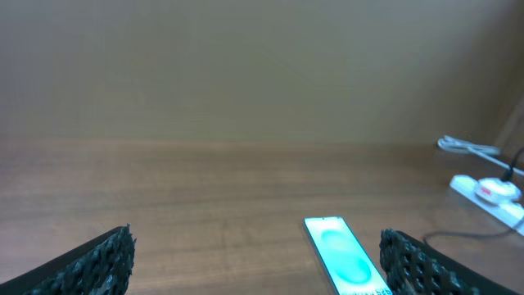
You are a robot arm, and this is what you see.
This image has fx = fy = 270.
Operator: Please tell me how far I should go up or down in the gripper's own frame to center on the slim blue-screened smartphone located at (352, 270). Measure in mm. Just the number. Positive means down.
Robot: 219
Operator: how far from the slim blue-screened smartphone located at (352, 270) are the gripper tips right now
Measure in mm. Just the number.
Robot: 298
